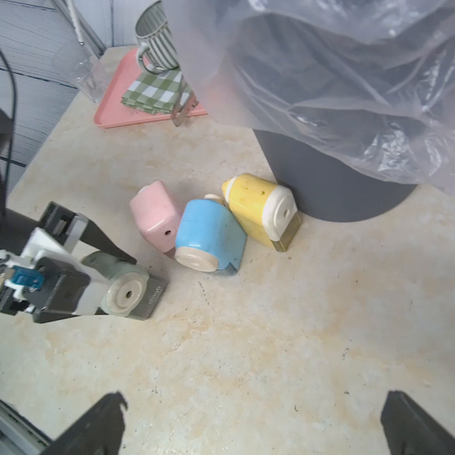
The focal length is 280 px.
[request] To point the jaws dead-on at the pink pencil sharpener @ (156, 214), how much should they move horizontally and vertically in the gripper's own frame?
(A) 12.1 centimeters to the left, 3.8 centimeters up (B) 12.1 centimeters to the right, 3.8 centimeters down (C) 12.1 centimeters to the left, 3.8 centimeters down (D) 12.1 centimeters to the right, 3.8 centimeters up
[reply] (C) 12.1 centimeters to the left, 3.8 centimeters down
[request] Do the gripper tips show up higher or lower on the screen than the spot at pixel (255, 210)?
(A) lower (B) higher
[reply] (A) lower
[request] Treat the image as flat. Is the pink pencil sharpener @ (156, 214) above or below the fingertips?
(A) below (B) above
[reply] (B) above
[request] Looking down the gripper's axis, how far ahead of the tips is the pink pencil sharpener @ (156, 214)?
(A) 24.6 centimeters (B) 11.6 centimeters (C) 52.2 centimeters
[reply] (A) 24.6 centimeters
